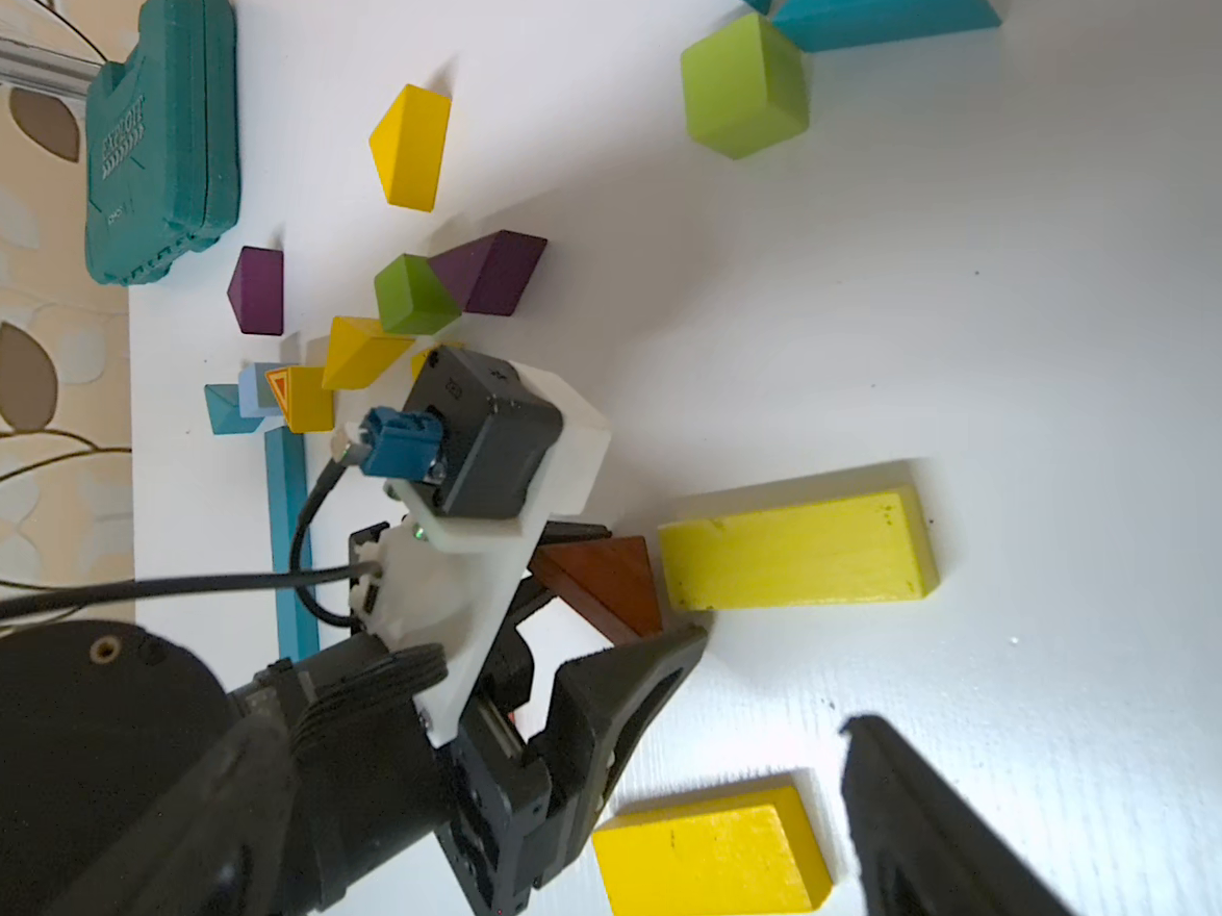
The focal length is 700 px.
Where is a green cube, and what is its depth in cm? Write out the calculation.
Pixel: (742, 84)
Opposite edges: (684, 94), (806, 78)
Size in pixels = √((806 - 684)² + (94 - 78)²) = 123 px
Physical size ≈ 3.9 cm
Distance from the camera = focal length × physical size / size in pixels = 700 × 3.9 / 123 = 22.2 cm
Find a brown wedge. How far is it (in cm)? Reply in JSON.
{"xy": [603, 579], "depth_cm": 26.1}
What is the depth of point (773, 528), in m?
0.227
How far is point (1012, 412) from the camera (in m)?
0.195
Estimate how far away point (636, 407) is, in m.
0.282
